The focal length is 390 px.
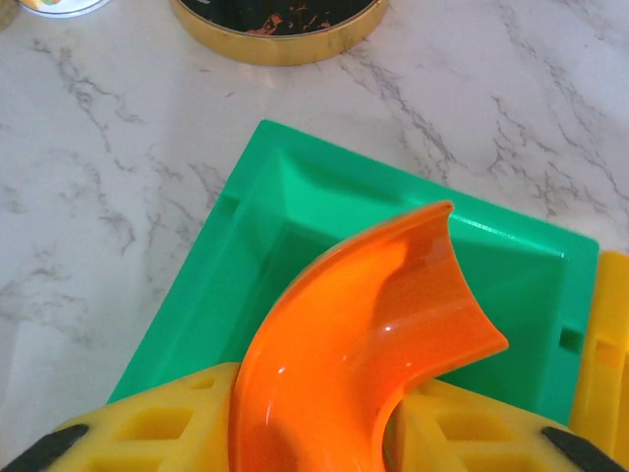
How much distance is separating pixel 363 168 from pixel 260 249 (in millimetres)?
57

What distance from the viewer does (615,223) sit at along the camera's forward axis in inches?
8.21

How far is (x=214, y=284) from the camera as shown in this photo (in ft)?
0.40

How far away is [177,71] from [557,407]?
0.822 feet

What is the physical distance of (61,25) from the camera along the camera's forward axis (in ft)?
0.81

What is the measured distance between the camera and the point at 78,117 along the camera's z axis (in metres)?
0.23

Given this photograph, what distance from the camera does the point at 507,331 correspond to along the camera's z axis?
0.14m

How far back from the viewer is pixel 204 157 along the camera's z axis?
0.714 ft

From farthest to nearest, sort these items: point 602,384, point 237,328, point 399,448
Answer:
point 237,328
point 602,384
point 399,448

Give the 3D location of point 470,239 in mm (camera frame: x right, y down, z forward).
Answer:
(54, 0, 135)

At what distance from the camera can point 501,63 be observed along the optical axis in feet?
0.80

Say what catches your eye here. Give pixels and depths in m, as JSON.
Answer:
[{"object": "gold-rimmed dish", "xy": [275, 24], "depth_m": 0.224}]

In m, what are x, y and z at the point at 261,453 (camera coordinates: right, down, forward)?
(-0.011, 0.044, 0.078)

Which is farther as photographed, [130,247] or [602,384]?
[130,247]

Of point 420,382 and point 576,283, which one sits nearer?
point 420,382

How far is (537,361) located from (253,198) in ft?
0.33

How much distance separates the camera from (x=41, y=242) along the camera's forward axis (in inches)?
7.90

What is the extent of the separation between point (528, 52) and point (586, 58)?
0.04m
